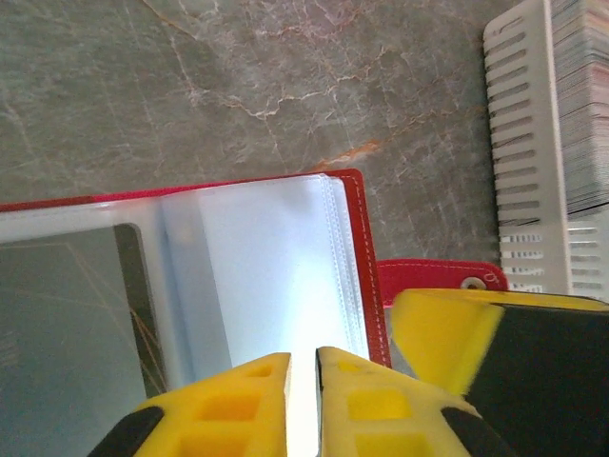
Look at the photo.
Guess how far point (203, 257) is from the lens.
Relative to the camera, point (203, 257) sits at a depth of 11.3 cm.

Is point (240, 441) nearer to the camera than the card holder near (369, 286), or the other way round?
When the card holder near (369, 286) and point (240, 441) are compared by distance to the camera, the closer is point (240, 441).

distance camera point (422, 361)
Measured from the camera, point (422, 361) is 11.8 cm away.

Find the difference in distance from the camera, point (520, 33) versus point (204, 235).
The depth of point (520, 33) exceeds that of point (204, 235) by 9.9 cm.

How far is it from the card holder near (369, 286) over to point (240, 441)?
From the card holder near (369, 286) to point (240, 441) it is 10.3 cm.

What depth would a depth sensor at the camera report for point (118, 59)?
The photo places point (118, 59) at a depth of 11.2 cm.

